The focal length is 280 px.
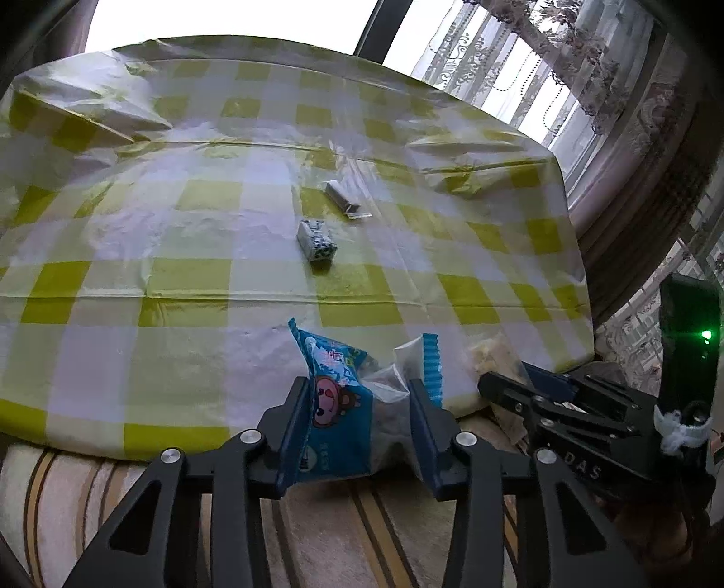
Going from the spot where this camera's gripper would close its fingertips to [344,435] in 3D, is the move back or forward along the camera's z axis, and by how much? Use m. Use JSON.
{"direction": "back", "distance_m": 0.027}

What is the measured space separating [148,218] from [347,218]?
6.98 inches

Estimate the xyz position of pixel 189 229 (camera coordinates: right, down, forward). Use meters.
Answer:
(-0.126, -0.062, 0.176)

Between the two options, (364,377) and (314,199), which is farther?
(314,199)

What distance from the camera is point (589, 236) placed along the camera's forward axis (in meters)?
0.830

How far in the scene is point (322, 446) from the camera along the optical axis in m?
0.101

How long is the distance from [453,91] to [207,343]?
2.800 feet

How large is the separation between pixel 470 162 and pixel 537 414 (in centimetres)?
40.4

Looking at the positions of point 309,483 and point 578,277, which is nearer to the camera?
point 309,483

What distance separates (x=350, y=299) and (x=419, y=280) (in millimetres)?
71

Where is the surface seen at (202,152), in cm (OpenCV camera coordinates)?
(-17.8, -18.4, 24.8)

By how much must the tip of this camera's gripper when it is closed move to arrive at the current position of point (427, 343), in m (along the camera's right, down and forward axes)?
(0.035, -0.019, 0.005)

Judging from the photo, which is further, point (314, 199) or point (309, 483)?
point (314, 199)

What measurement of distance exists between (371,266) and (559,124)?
1.019 metres

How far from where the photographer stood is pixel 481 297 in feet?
0.803

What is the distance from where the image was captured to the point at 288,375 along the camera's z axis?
141 millimetres

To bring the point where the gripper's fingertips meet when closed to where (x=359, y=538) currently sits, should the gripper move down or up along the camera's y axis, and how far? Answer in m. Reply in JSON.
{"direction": "down", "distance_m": 0.064}

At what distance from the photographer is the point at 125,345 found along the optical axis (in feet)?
0.370

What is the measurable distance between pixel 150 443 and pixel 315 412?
0.083 meters

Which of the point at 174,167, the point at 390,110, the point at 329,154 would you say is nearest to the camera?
the point at 174,167

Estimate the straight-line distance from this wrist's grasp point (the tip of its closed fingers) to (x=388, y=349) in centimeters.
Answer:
4.8

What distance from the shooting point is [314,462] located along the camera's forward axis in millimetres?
99

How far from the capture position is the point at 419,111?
17.13 inches

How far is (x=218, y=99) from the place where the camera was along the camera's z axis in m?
0.287

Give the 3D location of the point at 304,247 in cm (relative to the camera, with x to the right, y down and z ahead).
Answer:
(-3.8, -4.7, 19.7)

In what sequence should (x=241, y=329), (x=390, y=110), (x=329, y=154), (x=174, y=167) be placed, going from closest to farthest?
1. (x=241, y=329)
2. (x=174, y=167)
3. (x=329, y=154)
4. (x=390, y=110)

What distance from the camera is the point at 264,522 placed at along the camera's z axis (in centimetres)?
8.9
